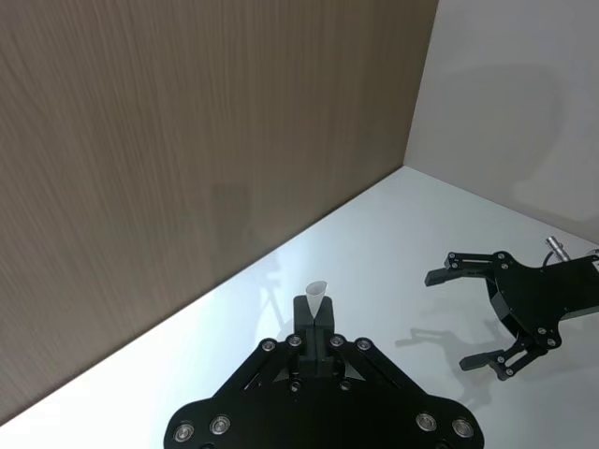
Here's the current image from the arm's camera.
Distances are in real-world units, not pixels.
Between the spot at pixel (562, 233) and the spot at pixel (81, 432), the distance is 80.0 cm.
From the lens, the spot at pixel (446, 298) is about 55.8 cm away.
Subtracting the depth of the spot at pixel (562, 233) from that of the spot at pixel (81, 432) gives -28.7 cm.
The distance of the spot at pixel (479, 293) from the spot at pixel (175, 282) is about 45.3 cm.
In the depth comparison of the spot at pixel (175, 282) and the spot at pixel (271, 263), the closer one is the spot at pixel (175, 282).
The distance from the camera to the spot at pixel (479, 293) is 57.0 cm.
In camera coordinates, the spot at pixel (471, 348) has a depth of 49.0 cm.
